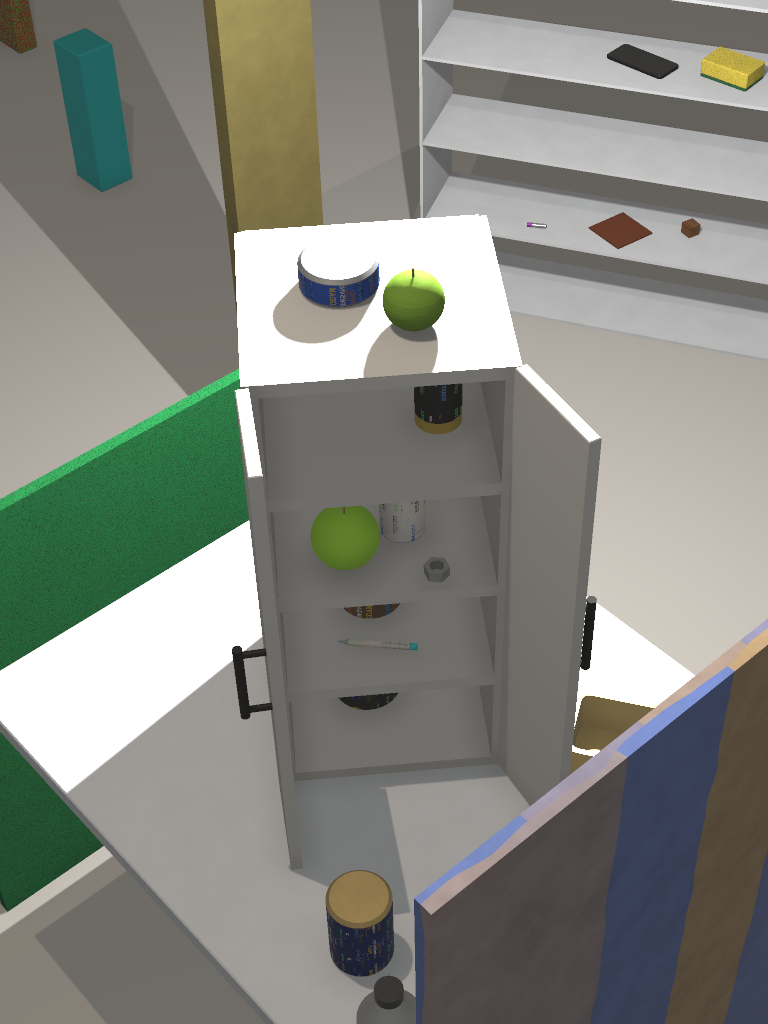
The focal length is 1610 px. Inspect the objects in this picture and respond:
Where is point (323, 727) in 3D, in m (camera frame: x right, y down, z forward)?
(-0.077, 0.276, 2.061)

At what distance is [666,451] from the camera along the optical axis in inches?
136.19

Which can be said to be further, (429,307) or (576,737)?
(576,737)

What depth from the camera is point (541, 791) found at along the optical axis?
193.2cm

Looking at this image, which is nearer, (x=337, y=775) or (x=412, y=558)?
(x=412, y=558)

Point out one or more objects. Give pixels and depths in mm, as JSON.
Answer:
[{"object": "nut", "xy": [436, 565], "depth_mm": 1822}]

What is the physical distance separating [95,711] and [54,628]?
312 mm

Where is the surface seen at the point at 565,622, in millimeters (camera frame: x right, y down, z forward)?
(191, 116, 1696)

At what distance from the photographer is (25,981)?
2.587 m

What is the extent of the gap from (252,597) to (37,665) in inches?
12.08

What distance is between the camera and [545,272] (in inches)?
154.48

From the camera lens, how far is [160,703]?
2117 millimetres

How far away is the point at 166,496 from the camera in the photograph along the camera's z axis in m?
2.403

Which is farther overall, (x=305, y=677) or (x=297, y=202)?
(x=297, y=202)

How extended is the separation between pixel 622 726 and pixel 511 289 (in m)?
1.998

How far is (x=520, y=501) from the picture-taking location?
168.7cm

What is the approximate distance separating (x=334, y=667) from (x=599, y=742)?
1.218 ft

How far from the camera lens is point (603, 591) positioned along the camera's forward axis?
3170mm
